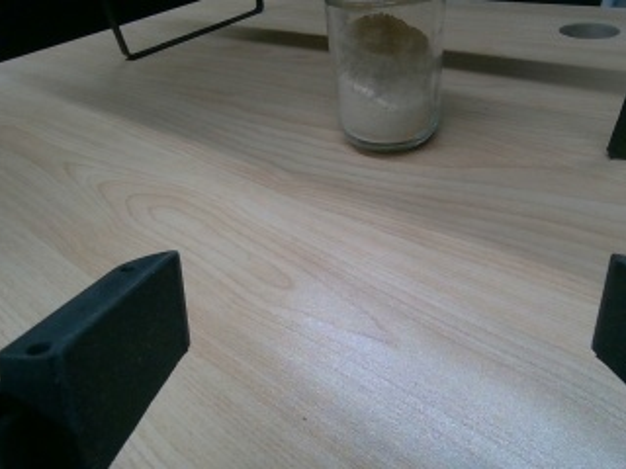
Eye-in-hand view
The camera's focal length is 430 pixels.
> From where this photo was taken, how far away is the spot at pixel (312, 34) (millimetres)? Digits only.
450
> From where this photo was taken, how far away is the spot at pixel (231, 337) (millimetres)? Digits only.
164
> From where this photo was taken, how far away is the spot at pixel (623, 227) (millimetres)? Digits only.
178
> From where this photo was taken, how far away is the spot at pixel (8, 81) (millimetres)? Digits only.
433
> From where this photo was taken, how far away is the spot at pixel (464, 159) (millimetres)? Digits only.
235
